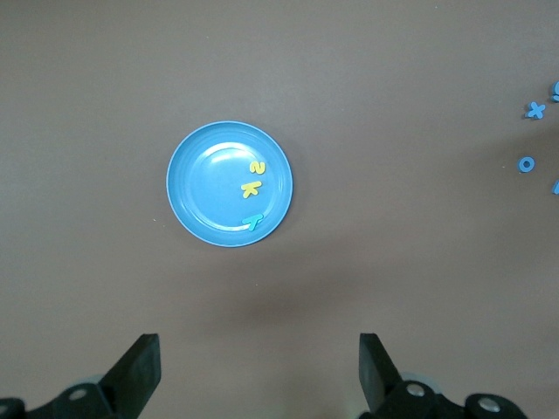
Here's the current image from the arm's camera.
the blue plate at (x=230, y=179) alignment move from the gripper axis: 7.4 centimeters left, 8.3 centimeters up
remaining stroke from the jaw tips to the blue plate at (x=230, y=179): 39.1 centimeters
